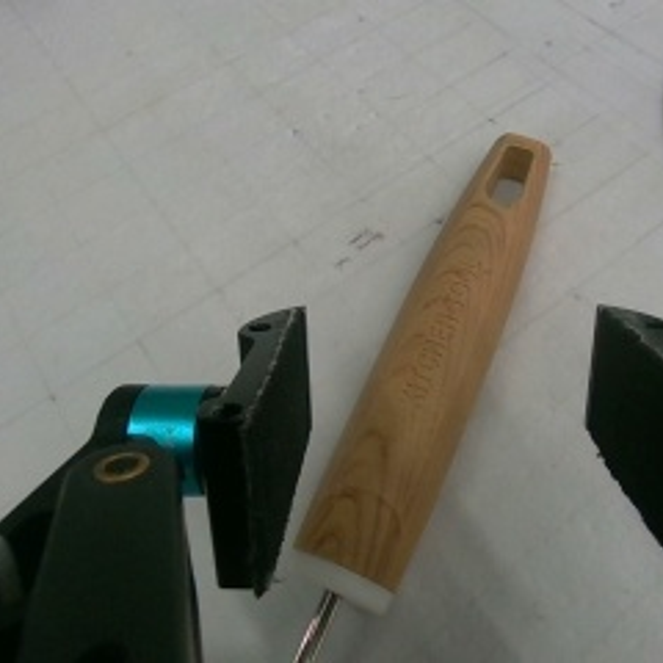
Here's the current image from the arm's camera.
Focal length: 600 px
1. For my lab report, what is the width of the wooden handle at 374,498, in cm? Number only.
2.3
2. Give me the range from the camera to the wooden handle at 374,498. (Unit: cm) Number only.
11.3
